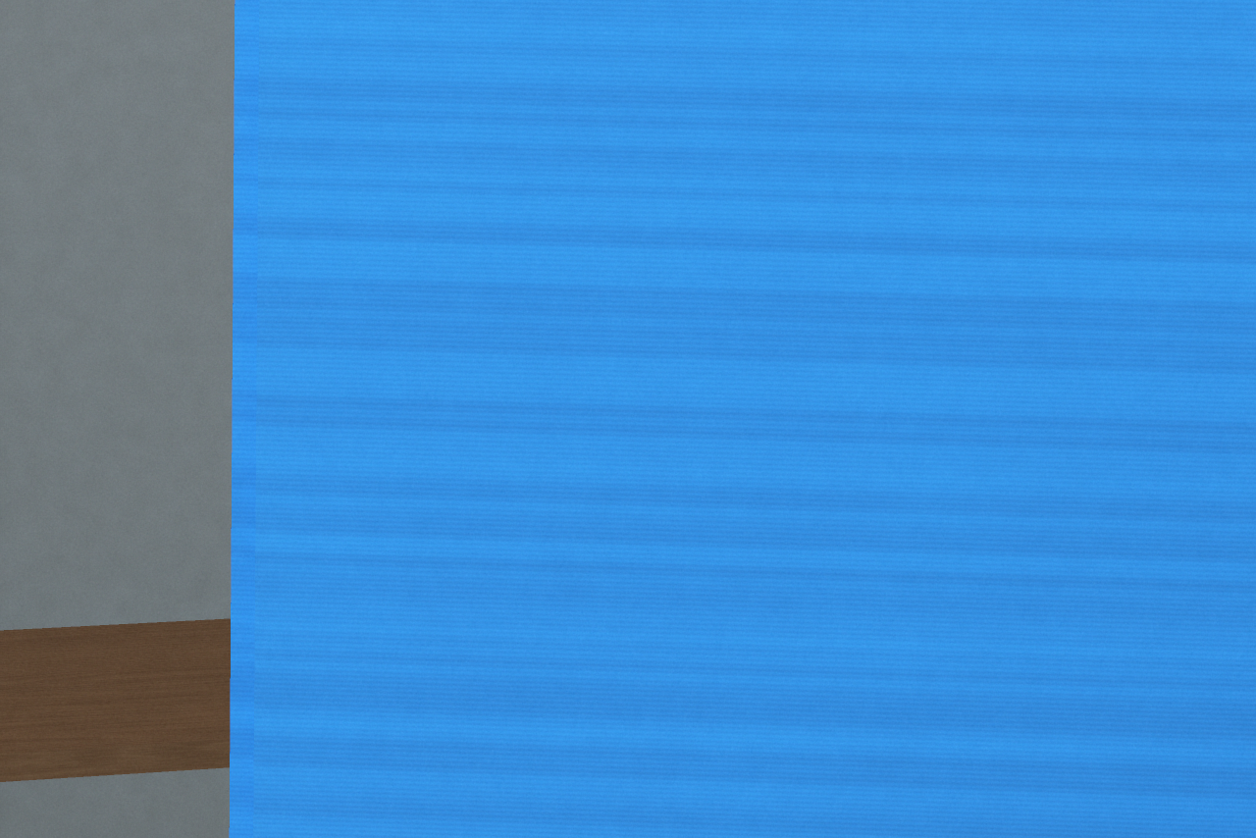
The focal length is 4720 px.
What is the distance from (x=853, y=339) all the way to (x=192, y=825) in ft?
12.613

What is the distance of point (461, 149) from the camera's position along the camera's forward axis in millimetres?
557

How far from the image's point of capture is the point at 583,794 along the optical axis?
56.7 centimetres

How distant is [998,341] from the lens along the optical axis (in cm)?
55.6

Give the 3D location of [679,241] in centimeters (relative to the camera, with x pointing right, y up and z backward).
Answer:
(0.6, 2.1, -55.7)

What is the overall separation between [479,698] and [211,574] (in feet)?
12.369

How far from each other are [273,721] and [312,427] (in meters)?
0.036

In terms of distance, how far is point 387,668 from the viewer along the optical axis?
1.859 feet

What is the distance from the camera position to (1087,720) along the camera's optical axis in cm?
56.2

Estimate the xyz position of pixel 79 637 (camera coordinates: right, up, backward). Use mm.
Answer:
(-278, -111, -2392)

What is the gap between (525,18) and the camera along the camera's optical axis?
21.84 inches

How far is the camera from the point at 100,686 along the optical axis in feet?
7.447

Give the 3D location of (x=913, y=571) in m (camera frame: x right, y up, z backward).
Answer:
(0.034, -0.018, -0.561)

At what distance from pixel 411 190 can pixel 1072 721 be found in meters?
0.101

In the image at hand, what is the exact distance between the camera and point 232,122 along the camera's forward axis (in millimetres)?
4251

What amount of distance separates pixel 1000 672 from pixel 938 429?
0.030 meters

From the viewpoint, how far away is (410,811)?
1.867 feet

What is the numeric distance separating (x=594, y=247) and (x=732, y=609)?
46 millimetres
